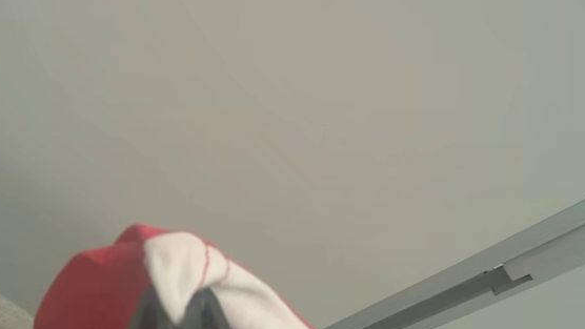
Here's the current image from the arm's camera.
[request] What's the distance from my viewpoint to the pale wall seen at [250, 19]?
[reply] Approximately 34 centimetres.
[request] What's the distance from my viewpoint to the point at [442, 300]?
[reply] 50 centimetres or so.
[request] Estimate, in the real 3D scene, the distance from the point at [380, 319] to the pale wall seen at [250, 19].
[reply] Just about 30 centimetres.
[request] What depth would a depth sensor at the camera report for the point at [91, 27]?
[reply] It's 33 centimetres away.
